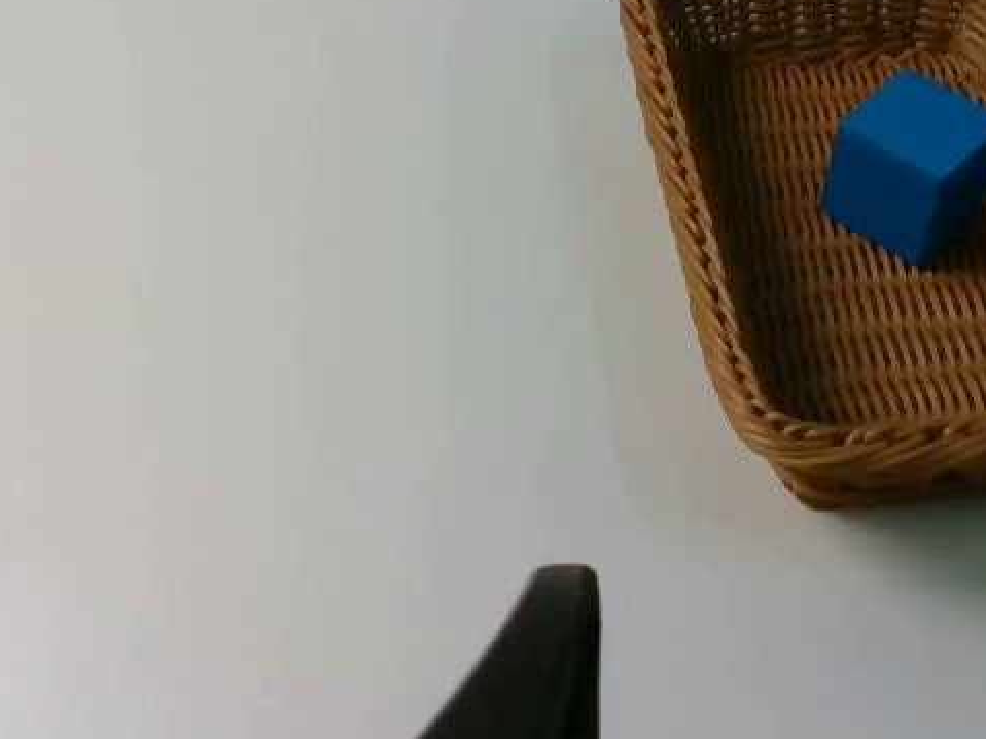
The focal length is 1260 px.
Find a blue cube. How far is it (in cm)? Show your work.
Position in the image: (914, 153)
Endpoints: (872, 240), (948, 89)
Apparent size = √((948 − 872)² + (240 − 89)²) = 169 px
Physical size ≈ 6.9 cm
Distance = focal length × physical size ÷ apparent size = 1260 × 6.9 ÷ 169 = 51.4 cm
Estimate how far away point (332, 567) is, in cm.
44.3
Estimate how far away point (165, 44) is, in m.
0.631
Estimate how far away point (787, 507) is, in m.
0.464
